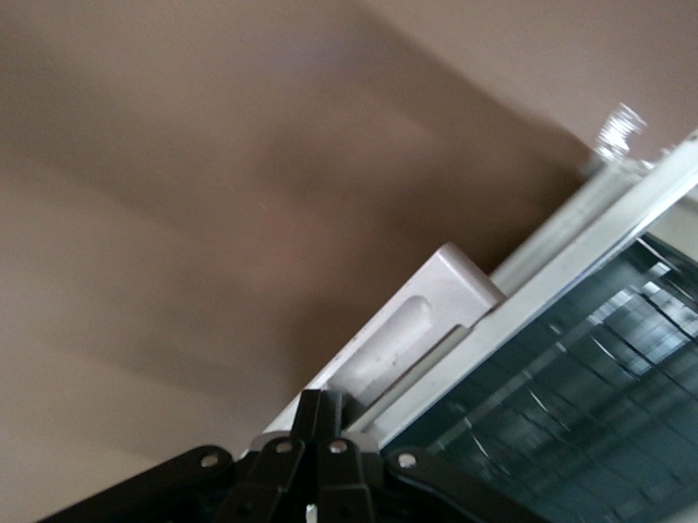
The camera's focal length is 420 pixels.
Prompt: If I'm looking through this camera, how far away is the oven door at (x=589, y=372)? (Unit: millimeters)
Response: 253

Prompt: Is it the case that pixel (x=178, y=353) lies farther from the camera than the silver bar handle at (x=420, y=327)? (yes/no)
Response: yes

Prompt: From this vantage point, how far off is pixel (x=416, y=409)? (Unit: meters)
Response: 0.165

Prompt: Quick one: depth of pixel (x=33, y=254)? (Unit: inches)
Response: 10.7

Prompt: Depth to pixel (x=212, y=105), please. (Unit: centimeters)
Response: 23.9

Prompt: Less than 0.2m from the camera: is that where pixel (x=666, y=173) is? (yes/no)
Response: yes

